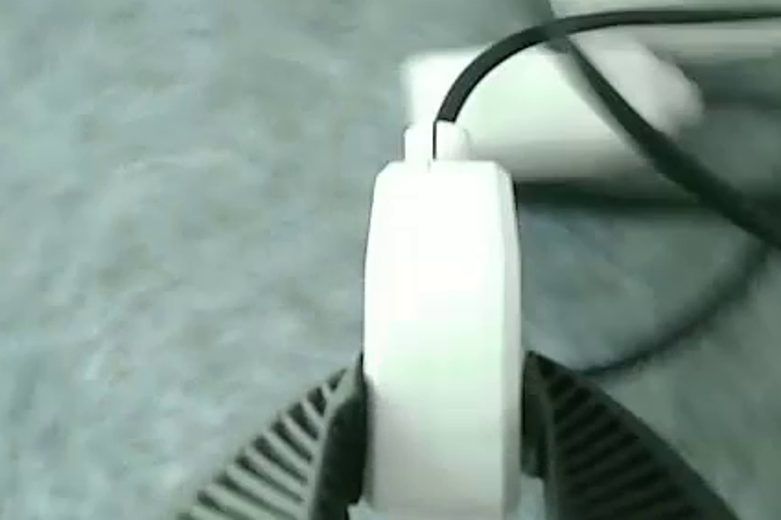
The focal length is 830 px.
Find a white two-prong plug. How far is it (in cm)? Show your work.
Location: (442, 325)
Endpoints: (363, 322), (520, 322)
Size in pixels = 520 - 363 = 157 px
True size ≈ 2.3 cm
Depth = focal length * true size / size in pixels = 830 * 2.3 / 157 = 12.2 cm
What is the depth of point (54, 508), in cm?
19.2
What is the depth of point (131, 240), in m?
0.202
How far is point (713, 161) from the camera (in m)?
0.190
